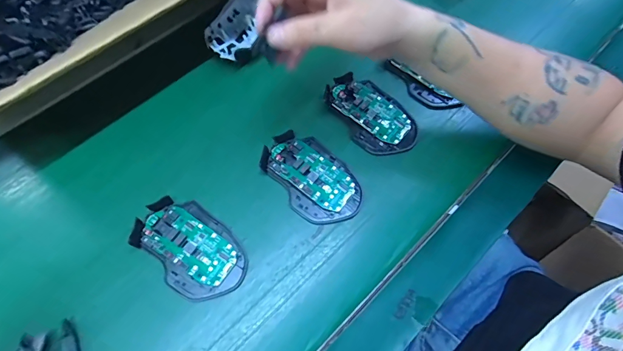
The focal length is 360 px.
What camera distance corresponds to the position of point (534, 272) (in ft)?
1.671

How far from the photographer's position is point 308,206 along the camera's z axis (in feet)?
1.265

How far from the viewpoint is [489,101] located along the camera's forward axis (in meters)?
0.339

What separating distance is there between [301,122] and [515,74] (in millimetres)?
230

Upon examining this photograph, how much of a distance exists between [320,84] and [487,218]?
24.4 cm

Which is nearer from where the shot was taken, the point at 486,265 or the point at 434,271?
the point at 434,271

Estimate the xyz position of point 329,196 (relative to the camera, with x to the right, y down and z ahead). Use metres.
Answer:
(0.019, 0.022, 0.384)

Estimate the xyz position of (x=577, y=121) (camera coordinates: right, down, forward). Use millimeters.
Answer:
(239, -49, 327)

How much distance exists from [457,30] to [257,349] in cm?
32.9

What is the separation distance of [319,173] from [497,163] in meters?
0.206

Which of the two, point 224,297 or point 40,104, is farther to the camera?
point 40,104

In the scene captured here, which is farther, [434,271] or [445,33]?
[434,271]

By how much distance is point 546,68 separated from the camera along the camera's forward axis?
317 millimetres

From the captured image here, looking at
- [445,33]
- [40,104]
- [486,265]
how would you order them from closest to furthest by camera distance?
[445,33], [40,104], [486,265]

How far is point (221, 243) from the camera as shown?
36.3cm

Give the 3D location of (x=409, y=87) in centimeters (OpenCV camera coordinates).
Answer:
(12.0, -10.8, 44.5)

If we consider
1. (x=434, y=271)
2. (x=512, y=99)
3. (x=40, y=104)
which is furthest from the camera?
(x=40, y=104)

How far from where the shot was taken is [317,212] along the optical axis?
38.3 cm

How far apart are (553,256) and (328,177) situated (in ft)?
1.443

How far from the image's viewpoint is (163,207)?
1.231 feet

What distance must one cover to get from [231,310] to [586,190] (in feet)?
1.676

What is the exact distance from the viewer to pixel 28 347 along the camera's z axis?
0.319m

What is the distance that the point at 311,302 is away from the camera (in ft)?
1.155
